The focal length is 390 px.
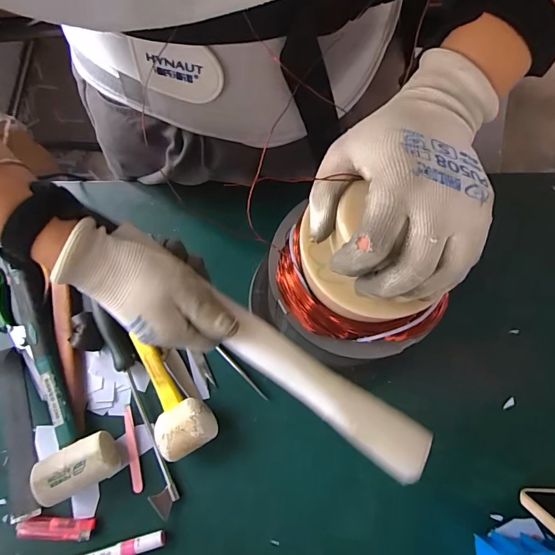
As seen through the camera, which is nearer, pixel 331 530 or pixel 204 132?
pixel 204 132

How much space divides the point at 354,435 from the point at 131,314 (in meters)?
0.184

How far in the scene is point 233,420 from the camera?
0.447 metres

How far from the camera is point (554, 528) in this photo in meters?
0.364

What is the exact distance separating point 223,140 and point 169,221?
0.600 feet

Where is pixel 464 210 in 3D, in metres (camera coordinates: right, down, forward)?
(0.104, -0.037, 0.221)

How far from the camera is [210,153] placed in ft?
1.230

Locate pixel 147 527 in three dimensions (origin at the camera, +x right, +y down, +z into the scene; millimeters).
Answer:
(-139, 267, 413)

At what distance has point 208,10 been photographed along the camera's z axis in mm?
216

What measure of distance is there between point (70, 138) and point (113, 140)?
130.2 centimetres

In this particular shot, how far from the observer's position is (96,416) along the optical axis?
44.8 cm

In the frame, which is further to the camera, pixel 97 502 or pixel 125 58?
pixel 97 502

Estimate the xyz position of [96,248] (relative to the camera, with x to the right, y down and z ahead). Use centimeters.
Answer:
(-12.6, -2.0, 27.0)

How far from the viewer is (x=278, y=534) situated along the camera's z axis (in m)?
0.422

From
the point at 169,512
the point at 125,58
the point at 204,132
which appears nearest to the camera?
the point at 125,58

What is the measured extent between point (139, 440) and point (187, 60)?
0.386 metres

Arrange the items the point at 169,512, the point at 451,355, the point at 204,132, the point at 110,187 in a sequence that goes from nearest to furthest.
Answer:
the point at 204,132
the point at 169,512
the point at 451,355
the point at 110,187

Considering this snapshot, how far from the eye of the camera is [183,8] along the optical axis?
0.697ft

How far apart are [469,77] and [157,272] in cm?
23.1

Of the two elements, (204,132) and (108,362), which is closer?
(204,132)

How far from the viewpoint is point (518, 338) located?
0.476 meters

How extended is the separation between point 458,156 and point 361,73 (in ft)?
0.562

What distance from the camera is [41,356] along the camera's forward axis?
446mm
